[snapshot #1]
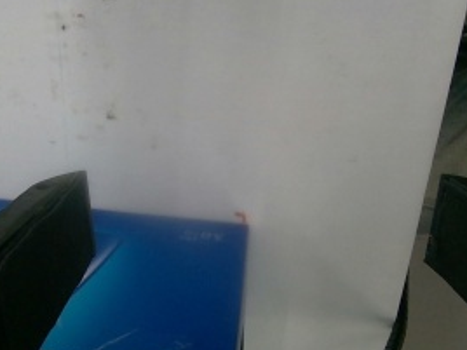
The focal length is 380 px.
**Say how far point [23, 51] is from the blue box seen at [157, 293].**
8.6 in

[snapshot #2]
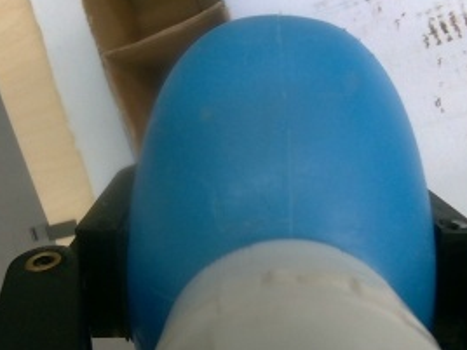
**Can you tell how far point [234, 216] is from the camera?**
2.7 in

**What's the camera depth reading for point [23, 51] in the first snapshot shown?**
11.5 in

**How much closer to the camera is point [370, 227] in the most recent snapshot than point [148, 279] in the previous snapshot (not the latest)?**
6.8 in

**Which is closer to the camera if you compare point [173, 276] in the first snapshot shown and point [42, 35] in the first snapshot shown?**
point [173, 276] in the first snapshot shown

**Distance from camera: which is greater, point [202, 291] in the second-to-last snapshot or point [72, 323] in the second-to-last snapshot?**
point [202, 291] in the second-to-last snapshot

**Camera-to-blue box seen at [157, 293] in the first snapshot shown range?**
9.0 in

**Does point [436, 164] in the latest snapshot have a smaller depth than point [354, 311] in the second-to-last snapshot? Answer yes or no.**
no

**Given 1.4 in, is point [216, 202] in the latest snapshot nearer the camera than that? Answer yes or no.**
no

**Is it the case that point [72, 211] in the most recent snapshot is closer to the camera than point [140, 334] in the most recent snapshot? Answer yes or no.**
no

